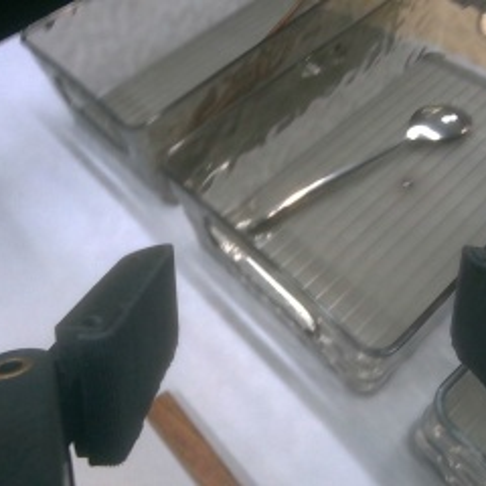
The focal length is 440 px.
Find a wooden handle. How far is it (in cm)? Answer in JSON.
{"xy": [193, 450], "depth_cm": 21.8}
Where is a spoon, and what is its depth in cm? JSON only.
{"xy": [440, 122], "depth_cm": 32.1}
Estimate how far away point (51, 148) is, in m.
0.359
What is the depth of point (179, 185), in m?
0.224
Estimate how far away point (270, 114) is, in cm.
27.5
